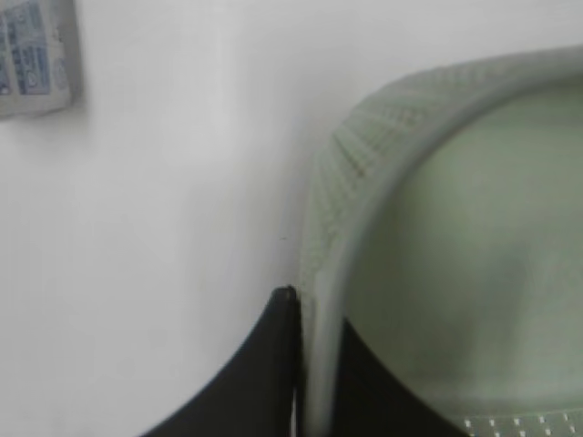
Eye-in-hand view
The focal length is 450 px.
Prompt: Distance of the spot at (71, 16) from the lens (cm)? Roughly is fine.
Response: 21 cm

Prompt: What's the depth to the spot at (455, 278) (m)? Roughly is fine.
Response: 0.17 m

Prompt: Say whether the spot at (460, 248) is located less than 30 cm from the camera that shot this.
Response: Yes

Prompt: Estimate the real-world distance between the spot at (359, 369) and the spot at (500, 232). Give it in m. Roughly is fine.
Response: 0.12 m

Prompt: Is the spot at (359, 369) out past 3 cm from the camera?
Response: Yes

